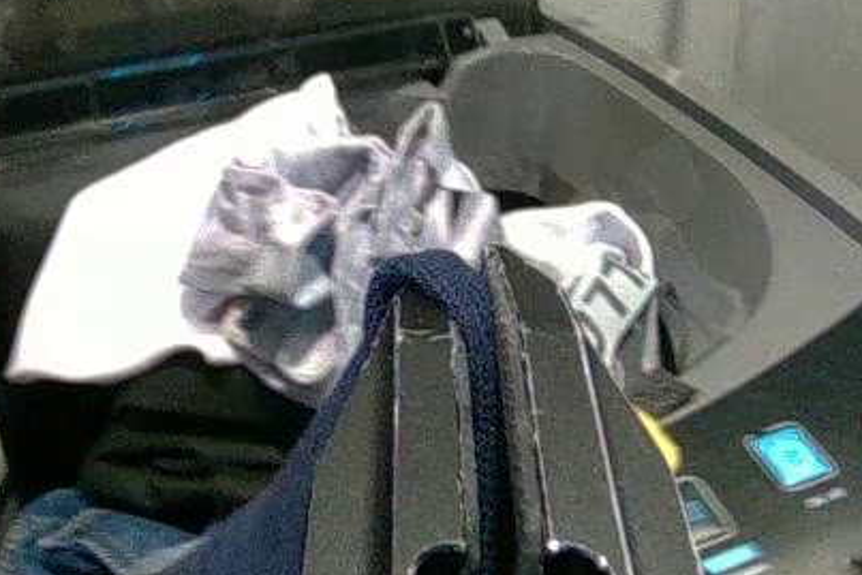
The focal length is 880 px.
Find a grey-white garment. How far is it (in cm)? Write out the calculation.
Pixel: (296, 231)
Edges: (218, 331), (448, 132)
Span in the image = sqrt((448 - 218)^2 + (331 - 132)^2) = 304 px
Physical span: about 13.9 cm
Depth = focal length * physical span / span in the image = 880 * 13.9 / 304 = 40.2 cm
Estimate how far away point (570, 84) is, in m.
0.50
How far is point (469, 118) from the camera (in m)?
0.51
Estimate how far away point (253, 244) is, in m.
0.38
